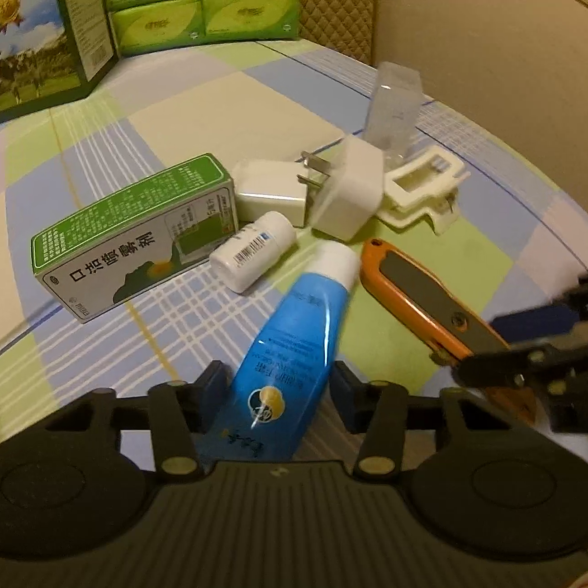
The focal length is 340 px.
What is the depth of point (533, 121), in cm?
54.6
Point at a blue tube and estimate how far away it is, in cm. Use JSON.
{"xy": [287, 357], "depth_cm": 15.1}
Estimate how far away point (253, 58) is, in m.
0.357
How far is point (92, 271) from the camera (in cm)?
15.6
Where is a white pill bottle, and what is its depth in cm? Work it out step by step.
Position in the image: (251, 251)
Opposite edges: (219, 279), (289, 221)
Apparent span = √((289 − 219)² + (279 − 221)²) = 91 px
Actual span ≈ 5.1 cm
Distance from the camera = focal length × actual span ÷ apparent span = 340 × 5.1 ÷ 91 = 19.1 cm
